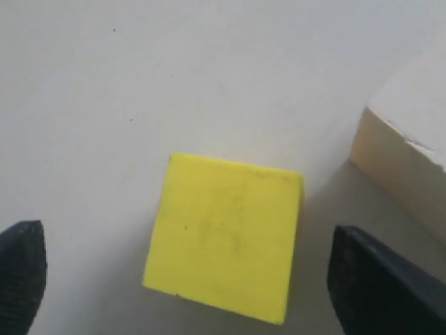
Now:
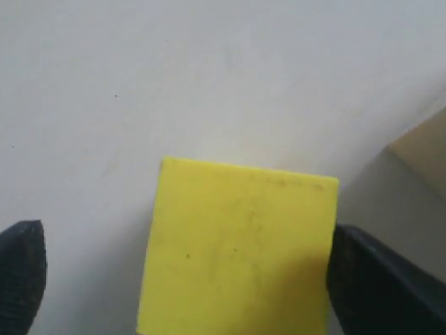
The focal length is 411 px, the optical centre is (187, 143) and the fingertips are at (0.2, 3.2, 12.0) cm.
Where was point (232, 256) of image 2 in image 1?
[219, 229]
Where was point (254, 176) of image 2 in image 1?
[239, 169]
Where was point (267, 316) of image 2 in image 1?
[244, 275]
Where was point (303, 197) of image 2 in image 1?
[274, 186]
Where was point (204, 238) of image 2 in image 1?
[198, 214]
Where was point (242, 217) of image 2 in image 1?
[228, 199]
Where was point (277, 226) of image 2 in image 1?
[255, 207]
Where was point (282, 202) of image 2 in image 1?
[259, 189]
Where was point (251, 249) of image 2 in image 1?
[234, 224]
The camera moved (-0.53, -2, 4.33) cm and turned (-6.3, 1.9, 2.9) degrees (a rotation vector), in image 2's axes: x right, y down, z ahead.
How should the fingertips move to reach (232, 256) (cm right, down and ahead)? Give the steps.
In image 1: (219, 229)
Lens distortion: small
Without the rotation = (219, 229) rotated by (6.3, -1.9, -2.9) degrees = (208, 181)
Shift in y = 181 - 256 = -75 px
Pixels from centre = 181 - 143 = 38 px
Depth = (focal length × move down - pixels from centre × move ahead) / shift = (411 × (-2) - 38 × 4.33) / (-75) = (-822 - 164.54) / (-75) = -986.54 / (-75) = 13.2 cm
Right of the camera = (x - centre x) × depth / focal length = (232 - 187) × 13.2 / 411 = 1.4 cm
Down from the camera = (y - centre y) × depth / focal length = (256 - 143) × 13.2 / 411 = 3.6 cm
Offset = (right, down, depth) - fingertips = (1.4, 3.6, 13.2) - (0.2, 3.2, 12.0) = (1.2, 0.4, 1.2) cm
Between the fingers? maybe
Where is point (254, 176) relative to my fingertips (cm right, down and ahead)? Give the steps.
In image 1: (239, 169)
Lens distortion: small
Without the rotation = (239, 169) rotated by (6.3, -1.9, -2.9) degrees = (225, 121)
Shift in y = 121 - 176 = -55 px
Pixels from centre = 121 - 143 = -22 px
Depth = (focal length × move down - pixels from centre × move ahead) / shift = (411 × (-2) - (-22) × 4.33) / (-55) = (-822 - (-95.26)) / (-55) = -726.74 / (-55) = 13.2 cm
Right of the camera = (x - centre x) × depth / focal length = (254 - 187) × 13.2 / 411 = 2.2 cm
Down from the camera = (y - centre y) × depth / focal length = (176 - 143) × 13.2 / 411 = 1.1 cm
Offset = (right, down, depth) - fingertips = (2.2, 1.1, 13.2) - (0.2, 3.2, 12.0) = (2.0, -2.1, 1.2) cm
Between the fingers? no
